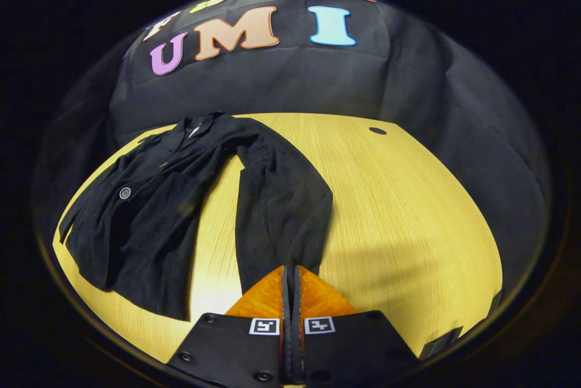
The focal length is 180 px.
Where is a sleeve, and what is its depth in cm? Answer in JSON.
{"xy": [284, 194], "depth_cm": 20.8}
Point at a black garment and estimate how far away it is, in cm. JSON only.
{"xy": [200, 143], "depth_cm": 32.2}
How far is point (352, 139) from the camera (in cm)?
34.1
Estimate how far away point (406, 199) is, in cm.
20.4
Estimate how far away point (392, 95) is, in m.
0.419
